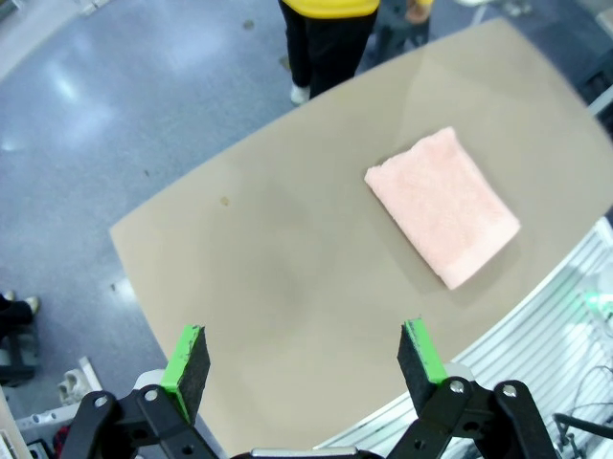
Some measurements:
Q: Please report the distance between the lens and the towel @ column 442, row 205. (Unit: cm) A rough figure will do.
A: 59 cm
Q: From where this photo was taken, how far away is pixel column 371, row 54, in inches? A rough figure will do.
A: 65 in
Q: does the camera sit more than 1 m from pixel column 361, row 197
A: no
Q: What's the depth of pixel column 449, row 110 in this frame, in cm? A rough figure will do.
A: 70 cm
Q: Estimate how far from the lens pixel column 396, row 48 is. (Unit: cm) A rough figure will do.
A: 140 cm
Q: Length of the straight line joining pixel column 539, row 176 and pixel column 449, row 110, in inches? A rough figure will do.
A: 10 in
